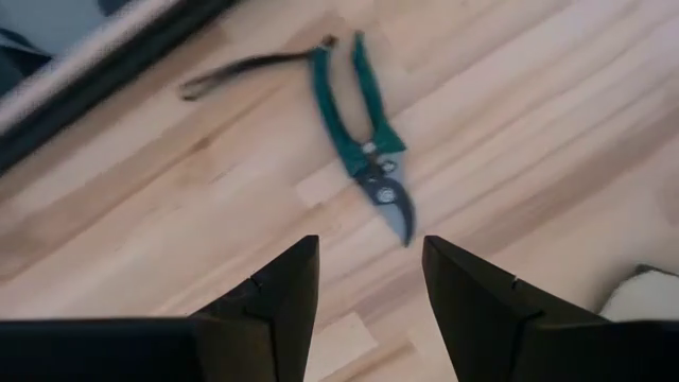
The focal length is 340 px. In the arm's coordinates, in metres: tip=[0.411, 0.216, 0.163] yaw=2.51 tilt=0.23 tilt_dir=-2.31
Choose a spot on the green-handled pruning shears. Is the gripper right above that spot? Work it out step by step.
Green-handled pruning shears: pixel (386, 195)
Spot straight below the gripper: (350, 192)
Offset right in the picture ≈ 0.029 m
Offset up in the picture ≈ -0.002 m
Picture right, in the arm's axes = (cos(yaw), sin(yaw)) = (cos(2.51), sin(2.51)) = (-0.807, 0.590)
Picture up, in the arm's axes = (-sin(yaw), cos(yaw)) = (-0.590, -0.807)
Move = offset right × picture right + offset up × picture up = 0.029 × (-0.807, 0.590) + (-0.002) × (-0.590, -0.807) = (-0.022, 0.019) m
Target = tip + move = (0.411, 0.216) + (-0.022, 0.019) = (0.389, 0.235) m
Distance to move = √((-0.022)² + 0.019²) = 0.029 m
Lined up (within 0.02 m)? 0.029 ≥ 0.02, so no
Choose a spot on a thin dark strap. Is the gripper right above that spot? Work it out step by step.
Thin dark strap: pixel (255, 62)
Spot straight below the gripper: (350, 192)
Offset right in the picture ≈ -0.071 m
Offset up in the picture ≈ 0.099 m
Picture right, in the arm's axes = (cos(yaw), sin(yaw)) = (cos(2.51), sin(2.51)) = (-0.807, 0.590)
Picture up, in the arm's axes = (-sin(yaw), cos(yaw)) = (-0.590, -0.807)
Move = offset right × picture right + offset up × picture up = -0.071 × (-0.807, 0.590) + 0.099 × (-0.590, -0.807) = (-0.001, -0.122) m
Target = tip + move = (0.411, 0.216) + (-0.001, -0.122) = (0.410, 0.094) m
Distance to move = √((-0.001)² + (-0.122)²) = 0.122 m
Lined up (within 0.02 m)? 0.122 ≥ 0.02, so no
